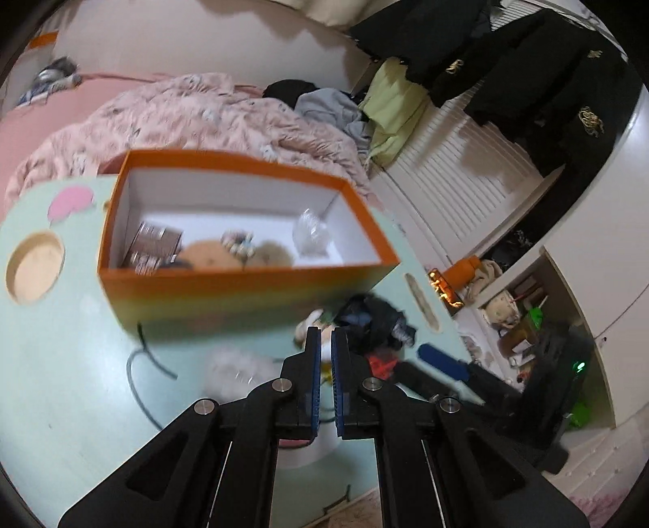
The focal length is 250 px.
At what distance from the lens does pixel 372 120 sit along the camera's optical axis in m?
0.942

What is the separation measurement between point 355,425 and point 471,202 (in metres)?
0.908

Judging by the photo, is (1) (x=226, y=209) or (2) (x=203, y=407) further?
(1) (x=226, y=209)

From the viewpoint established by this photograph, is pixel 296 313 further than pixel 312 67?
No

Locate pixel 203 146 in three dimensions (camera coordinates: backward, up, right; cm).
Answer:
(-45.0, 28.4, -26.4)

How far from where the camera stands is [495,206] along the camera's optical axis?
66.4 cm

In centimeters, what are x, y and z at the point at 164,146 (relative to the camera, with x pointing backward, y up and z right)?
(-39.9, 27.8, -33.8)

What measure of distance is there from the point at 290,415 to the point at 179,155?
0.225 metres

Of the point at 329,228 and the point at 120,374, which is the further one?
the point at 329,228

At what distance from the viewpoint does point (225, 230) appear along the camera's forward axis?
0.760 ft

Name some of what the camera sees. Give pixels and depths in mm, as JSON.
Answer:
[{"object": "orange box", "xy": [243, 284], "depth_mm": 154}]

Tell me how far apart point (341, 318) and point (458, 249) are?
2.542ft

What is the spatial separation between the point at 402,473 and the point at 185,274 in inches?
5.12

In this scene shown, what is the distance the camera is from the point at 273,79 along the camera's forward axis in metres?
0.986

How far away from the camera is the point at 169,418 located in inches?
4.83

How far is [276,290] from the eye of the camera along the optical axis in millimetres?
178

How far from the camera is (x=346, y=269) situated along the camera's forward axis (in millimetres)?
193

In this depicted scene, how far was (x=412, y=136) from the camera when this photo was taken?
928mm
